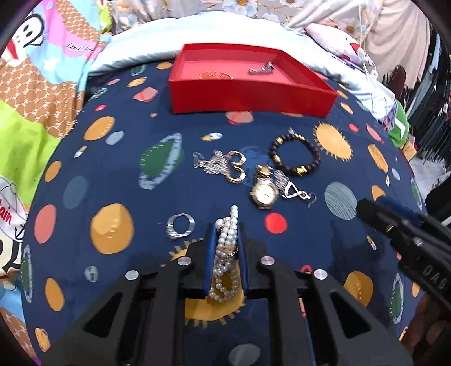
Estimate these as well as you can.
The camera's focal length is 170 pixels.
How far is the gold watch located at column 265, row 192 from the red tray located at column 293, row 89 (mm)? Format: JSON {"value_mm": 148}
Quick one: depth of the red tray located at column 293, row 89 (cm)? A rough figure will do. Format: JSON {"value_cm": 19}
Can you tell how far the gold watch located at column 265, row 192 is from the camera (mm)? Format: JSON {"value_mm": 145}
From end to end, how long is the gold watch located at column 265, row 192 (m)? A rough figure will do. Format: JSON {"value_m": 0.04}
